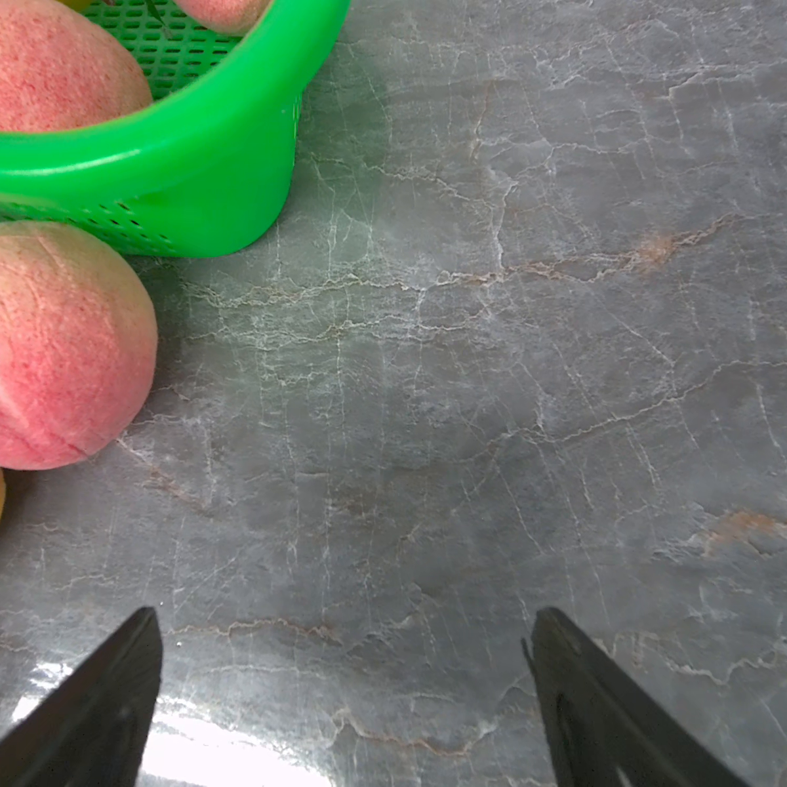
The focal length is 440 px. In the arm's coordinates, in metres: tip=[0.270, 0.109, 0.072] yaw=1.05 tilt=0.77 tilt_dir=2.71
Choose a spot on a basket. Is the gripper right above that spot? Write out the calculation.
Basket: pixel (172, 178)
Spot straight below the gripper: (356, 597)
Gap right in the picture ≈ -0.035 m
Gap up in the picture ≈ 0.087 m
Picture right, in the arm's axes = (cos(yaw), sin(yaw)) = (cos(1.05), sin(1.05)) = (0.498, 0.867)
Picture up, in the arm's axes = (-sin(yaw), cos(yaw)) = (-0.867, 0.498)
Move = gap right * picture right + gap up * picture up = -0.035 * (0.498, 0.867) + 0.087 * (-0.867, 0.498) = (-0.093, 0.013) m
New position = tip + move = (0.270, 0.109) + (-0.093, 0.013) = (0.177, 0.122) m
Length of the move = sqrt((-0.093)^2 + 0.013^2) = 0.094 m
Lined up (within 0.02 m)? 0.094 >= 0.02, so no
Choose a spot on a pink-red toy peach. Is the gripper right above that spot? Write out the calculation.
Pink-red toy peach: pixel (14, 321)
Spot straight below the gripper: (356, 597)
Gap right in the picture ≈ -0.090 m
Gap up in the picture ≈ 0.071 m
Picture right, in the arm's axes = (cos(yaw), sin(yaw)) = (cos(1.05), sin(1.05)) = (0.498, 0.867)
Picture up, in the arm's axes = (-sin(yaw), cos(yaw)) = (-0.867, 0.498)
Move = gap right * picture right + gap up * picture up = -0.090 * (0.498, 0.867) + 0.071 * (-0.867, 0.498) = (-0.106, -0.043) m
New position = tip + move = (0.270, 0.109) + (-0.106, -0.043) = (0.164, 0.066) m
Length of the move = sqrt((-0.106)^2 + (-0.043)^2) = 0.114 m
Lined up (within 0.02 m)? 0.114 >= 0.02, so no
